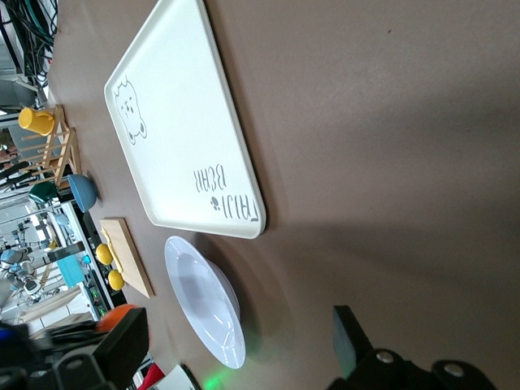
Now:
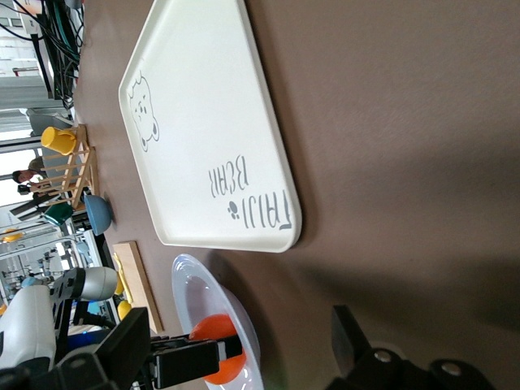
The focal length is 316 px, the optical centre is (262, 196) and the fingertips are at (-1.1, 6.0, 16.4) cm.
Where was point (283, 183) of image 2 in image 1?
[252, 190]
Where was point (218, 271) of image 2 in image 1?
[204, 248]
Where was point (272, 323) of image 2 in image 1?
[248, 288]
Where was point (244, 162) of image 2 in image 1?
[223, 169]
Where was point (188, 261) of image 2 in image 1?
[179, 241]
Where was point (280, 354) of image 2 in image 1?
[254, 309]
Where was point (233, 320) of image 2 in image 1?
[218, 287]
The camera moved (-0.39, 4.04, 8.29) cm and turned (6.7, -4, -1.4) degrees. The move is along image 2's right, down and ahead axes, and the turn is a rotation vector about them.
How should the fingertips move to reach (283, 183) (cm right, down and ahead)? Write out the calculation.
In image 1: (252, 190)
Lens distortion: small
Corrected for the turn = (252, 190) rotated by (-6.7, 4, 1.4) degrees = (274, 227)
Disparity in y = 227 − 183 = 44 px
Pixels from centre = 227 − 196 = 31 px
Depth = (focal length × move down − pixels from centre × move ahead) / disparity = (316 × 4.04 − 31 × 8.29) / 44 = (1276.64 − 256.99) / 44 = 1019.65 / 44 = 23.2 cm
Right of the camera = (x − centre x) × depth / focal length = (283 − 262) × 23.2 / 316 = 1.5 cm
Down from the camera = (y − centre y) × depth / focal length = (183 − 196) × 23.2 / 316 = -1.0 cm
Offset = (right, down, depth) − fingertips = (1.5, -1.0, 23.2) − (-1.1, 6.0, 16.4) = (2.6, -7.0, 6.8) cm
Is that point where the fingertips would close? no
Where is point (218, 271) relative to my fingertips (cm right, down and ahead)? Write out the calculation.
In image 1: (204, 248)
Lens distortion: small
Corrected for the turn = (204, 248) rotated by (-6.7, 4, 1.4) degrees = (224, 285)
Disparity in y = 285 − 271 = 14 px
Pixels from centre = 285 − 196 = 89 px
Depth = (focal length × move down − pixels from centre × move ahead) / disparity = (316 × 4.04 − 89 × 8.29) / 14 = (1276.64 − 737.81) / 14 = 538.83 / 14 = 38.5 cm
Right of the camera = (x − centre x) × depth / focal length = (218 − 262) × 38.5 / 316 = -5.4 cm
Down from the camera = (y − centre y) × depth / focal length = (271 − 196) × 38.5 / 316 = 9.1 cm
Offset = (right, down, depth) − fingertips = (-5.4, 9.1, 38.5) − (-1.1, 6.0, 16.4) = (-4.3, 3.1, 22.1) cm
Is that point where the fingertips would close? no
